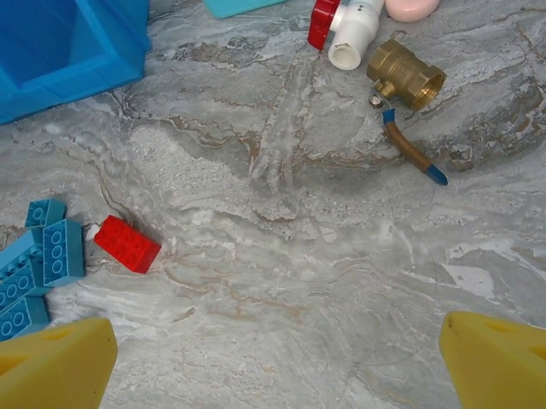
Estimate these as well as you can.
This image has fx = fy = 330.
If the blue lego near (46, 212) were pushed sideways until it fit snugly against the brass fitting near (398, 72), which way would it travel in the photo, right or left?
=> right
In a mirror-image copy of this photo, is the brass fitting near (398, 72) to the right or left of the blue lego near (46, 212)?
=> left
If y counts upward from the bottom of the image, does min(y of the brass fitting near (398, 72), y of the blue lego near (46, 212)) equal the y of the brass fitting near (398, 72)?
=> no
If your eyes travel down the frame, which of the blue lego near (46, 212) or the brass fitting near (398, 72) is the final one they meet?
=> the blue lego
